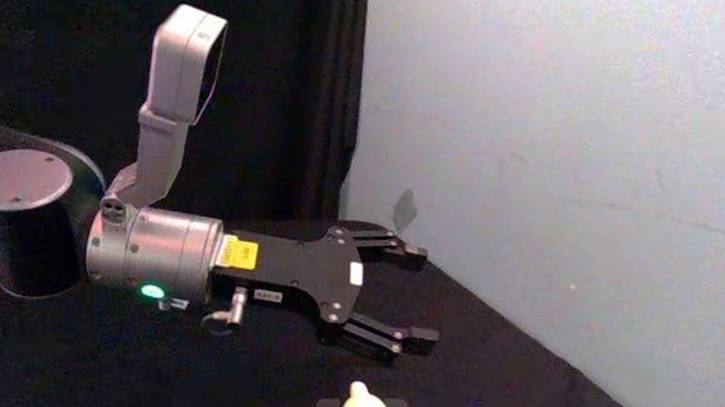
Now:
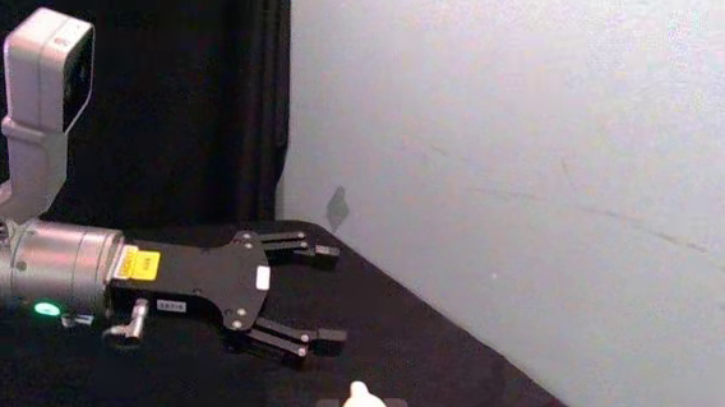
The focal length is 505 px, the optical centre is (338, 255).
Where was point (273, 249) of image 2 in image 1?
[365, 246]
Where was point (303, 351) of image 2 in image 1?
[396, 348]
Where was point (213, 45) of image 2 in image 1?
[290, 45]
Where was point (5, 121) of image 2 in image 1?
[142, 110]
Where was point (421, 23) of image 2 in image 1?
[507, 28]
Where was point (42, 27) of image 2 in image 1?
[186, 22]
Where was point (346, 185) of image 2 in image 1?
[415, 188]
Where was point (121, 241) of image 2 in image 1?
[222, 231]
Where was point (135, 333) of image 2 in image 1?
[236, 319]
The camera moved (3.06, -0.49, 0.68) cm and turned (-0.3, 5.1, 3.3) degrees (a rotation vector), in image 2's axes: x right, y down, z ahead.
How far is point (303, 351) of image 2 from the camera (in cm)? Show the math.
Match in image 1: (396, 348)
Lens distortion: small
Corrected for the turn = (396, 348) rotated by (0.3, -5.1, -3.3) degrees = (356, 342)
Shift in x = 356 − 303 = 53 px
Pixels from centre = 356 − 338 = 18 px
Depth = (focal length × move right − pixels from centre × move ahead) ÷ shift = (505 × 3.06 − 18 × 0.68) ÷ 53 = (1545.3 − 12.24) ÷ 53 = 1533.06 ÷ 53 = 28.9 cm
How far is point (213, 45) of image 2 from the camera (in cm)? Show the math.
Match in image 1: (290, 45)
Lens distortion: small
Corrected for the turn = (290, 45) rotated by (0.3, -5.1, -3.3) degrees = (232, 43)
Shift in x = 232 − 213 = 19 px
Pixels from centre = 232 − 338 = -106 px
Depth = (focal length × move right − pixels from centre × move ahead) ÷ shift = (505 × 3.06 − (-106) × 0.68) ÷ 19 = (1545.3 − (-72.08)) ÷ 19 = 1617.38 ÷ 19 = 85.1 cm
